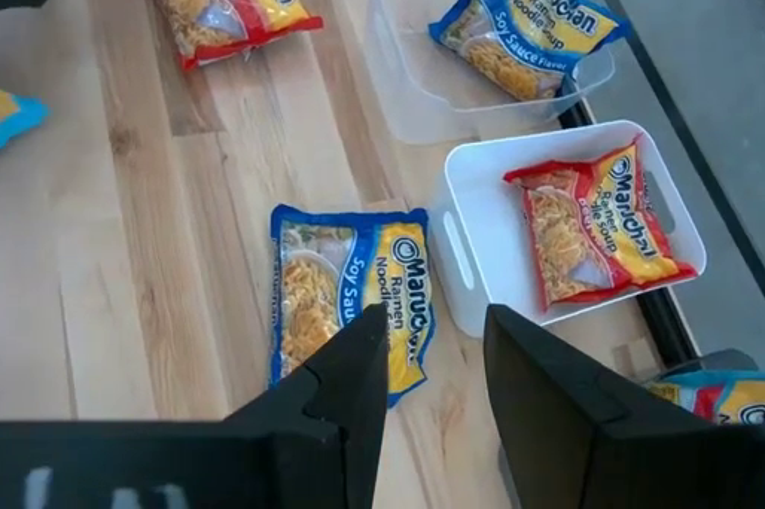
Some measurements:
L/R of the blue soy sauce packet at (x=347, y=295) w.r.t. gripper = left
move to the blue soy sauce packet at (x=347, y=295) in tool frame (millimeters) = left 42; down 96; forward 207
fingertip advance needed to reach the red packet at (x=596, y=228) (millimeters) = 273
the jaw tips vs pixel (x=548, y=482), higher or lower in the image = higher
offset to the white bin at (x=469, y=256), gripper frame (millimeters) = right 42; down 68; forward 209
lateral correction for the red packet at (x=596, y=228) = right
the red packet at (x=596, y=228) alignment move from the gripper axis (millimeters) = right 155; down 69
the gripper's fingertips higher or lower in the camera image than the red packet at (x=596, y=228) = lower
